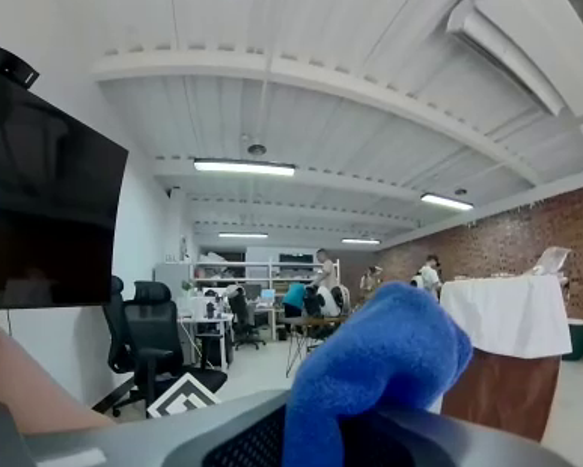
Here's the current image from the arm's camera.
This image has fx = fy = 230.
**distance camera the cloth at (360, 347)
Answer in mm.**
68 mm

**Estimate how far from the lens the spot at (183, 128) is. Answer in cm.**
257.9 cm

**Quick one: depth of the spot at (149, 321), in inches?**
59.3 in

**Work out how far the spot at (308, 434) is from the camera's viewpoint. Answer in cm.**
6.0 cm

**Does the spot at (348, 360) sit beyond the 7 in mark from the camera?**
Nope

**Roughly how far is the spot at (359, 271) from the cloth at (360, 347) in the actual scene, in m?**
5.222 m

